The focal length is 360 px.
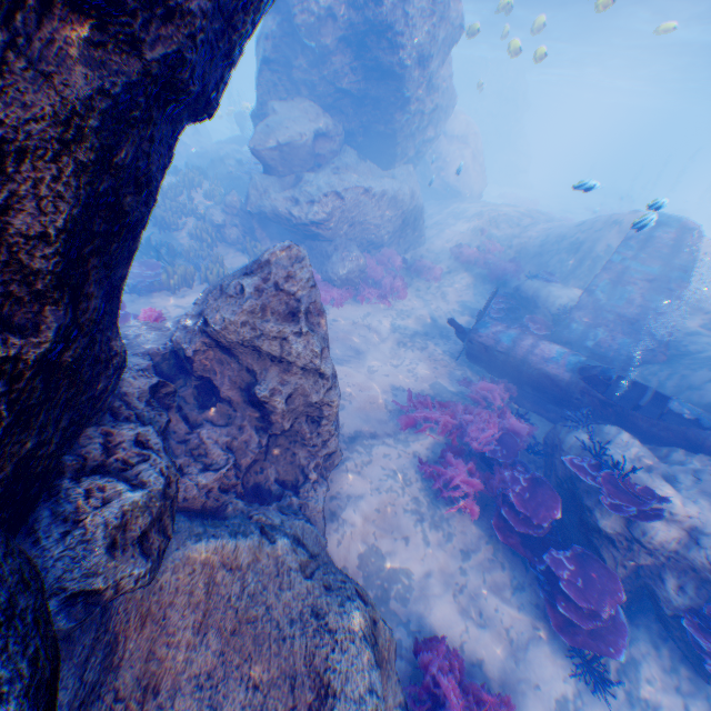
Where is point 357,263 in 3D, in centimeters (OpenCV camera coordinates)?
(6, -331, 1282)

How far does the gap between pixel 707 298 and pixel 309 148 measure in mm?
14116

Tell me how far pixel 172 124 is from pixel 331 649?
4.94 metres

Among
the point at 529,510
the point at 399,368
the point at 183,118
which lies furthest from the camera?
the point at 399,368

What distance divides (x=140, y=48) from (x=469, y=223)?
1865 centimetres

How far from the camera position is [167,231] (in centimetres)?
1434

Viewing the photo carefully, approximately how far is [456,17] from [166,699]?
18.4 m

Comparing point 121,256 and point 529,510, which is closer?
point 121,256

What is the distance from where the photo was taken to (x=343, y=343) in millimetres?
10977

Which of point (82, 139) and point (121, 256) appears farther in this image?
point (121, 256)

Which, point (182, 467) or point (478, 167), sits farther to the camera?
point (478, 167)

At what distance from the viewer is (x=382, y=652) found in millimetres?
3869

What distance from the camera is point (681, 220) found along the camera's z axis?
10773 millimetres

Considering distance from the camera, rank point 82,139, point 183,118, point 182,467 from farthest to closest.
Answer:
point 182,467 → point 183,118 → point 82,139

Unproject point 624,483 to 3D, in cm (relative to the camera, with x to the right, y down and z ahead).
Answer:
(468, 223, 617)

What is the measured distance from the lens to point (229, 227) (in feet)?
47.6

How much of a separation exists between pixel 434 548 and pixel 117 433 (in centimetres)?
579

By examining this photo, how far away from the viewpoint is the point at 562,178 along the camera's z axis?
217ft

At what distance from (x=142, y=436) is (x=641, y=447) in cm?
877

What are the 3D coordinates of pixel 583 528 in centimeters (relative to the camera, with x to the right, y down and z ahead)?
(426, 322, 663)

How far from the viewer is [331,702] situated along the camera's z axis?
10.4ft

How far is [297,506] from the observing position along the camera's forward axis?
17.5 feet

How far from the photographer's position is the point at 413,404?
363 inches
